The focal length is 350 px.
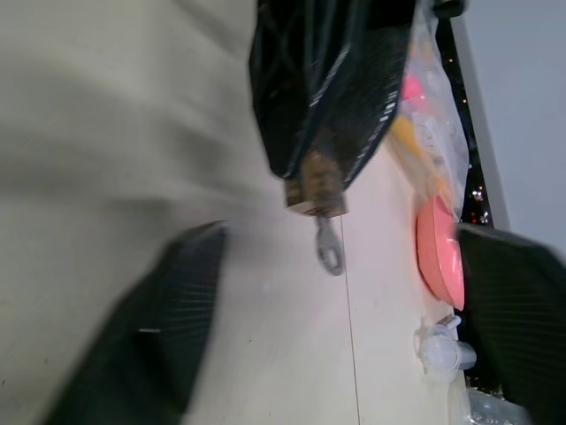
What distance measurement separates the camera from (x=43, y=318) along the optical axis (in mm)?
100

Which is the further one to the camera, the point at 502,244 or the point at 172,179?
the point at 172,179

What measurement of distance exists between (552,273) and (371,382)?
0.768ft

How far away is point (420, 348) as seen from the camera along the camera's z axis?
1.225ft

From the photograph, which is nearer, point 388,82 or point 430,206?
point 388,82

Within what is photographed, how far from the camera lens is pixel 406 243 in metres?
0.423

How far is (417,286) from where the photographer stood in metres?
0.427

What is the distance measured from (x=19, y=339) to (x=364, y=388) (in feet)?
0.757

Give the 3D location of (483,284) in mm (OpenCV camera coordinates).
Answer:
(48, 17, 82)

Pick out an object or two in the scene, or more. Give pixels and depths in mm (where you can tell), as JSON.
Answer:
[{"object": "key", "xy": [329, 245]}, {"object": "brass padlock", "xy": [316, 188], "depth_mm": 90}, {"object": "pale tabletop", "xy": [107, 132]}, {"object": "pink bowl", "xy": [438, 253]}]

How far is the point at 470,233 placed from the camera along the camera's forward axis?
9.0 centimetres

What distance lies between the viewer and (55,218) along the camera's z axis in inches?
4.25

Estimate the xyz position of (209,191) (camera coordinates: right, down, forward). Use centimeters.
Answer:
(-3.2, -0.9, 16.2)

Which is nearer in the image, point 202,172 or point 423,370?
point 202,172

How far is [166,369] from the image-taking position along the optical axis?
0.063m

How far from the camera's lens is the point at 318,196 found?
0.087m

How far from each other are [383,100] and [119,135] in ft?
0.326

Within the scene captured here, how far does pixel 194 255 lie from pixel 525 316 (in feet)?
0.229
